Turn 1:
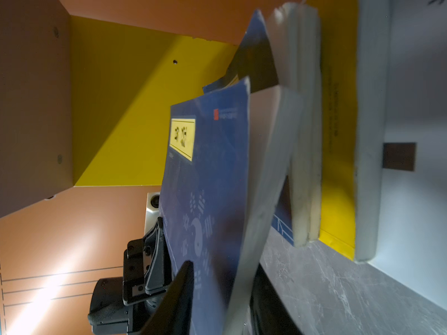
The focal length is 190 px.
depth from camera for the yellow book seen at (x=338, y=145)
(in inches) 4.2 in
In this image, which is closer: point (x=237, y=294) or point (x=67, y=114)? Point (x=237, y=294)
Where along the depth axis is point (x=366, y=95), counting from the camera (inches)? 3.7 in
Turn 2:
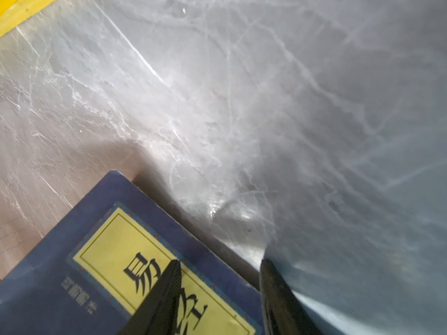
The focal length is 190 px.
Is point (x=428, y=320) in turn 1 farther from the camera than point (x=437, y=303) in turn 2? Yep
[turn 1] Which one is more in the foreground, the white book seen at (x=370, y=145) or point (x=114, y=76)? The white book seen at (x=370, y=145)
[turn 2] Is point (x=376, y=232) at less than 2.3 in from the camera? Nope
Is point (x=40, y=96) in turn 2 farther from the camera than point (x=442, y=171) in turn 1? Yep
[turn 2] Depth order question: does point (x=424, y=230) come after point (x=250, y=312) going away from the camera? Nope
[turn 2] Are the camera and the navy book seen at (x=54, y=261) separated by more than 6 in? Nope
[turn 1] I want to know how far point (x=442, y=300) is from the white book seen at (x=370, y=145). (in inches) 2.5 in
